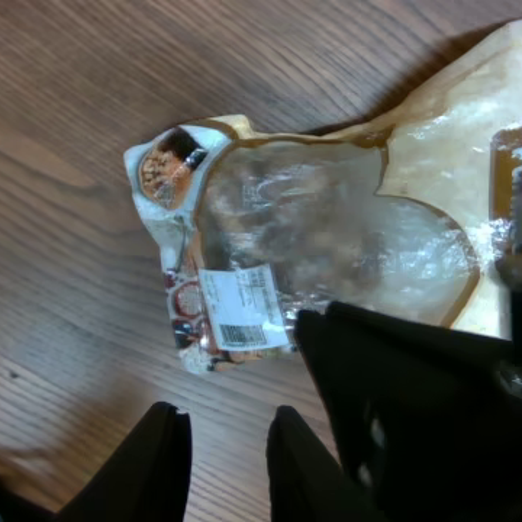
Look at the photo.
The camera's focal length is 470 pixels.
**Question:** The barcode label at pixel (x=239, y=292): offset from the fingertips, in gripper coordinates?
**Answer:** right 0.8 cm / down 4.5 cm / forward 13.5 cm

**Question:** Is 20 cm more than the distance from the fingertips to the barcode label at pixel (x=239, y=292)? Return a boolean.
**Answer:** true

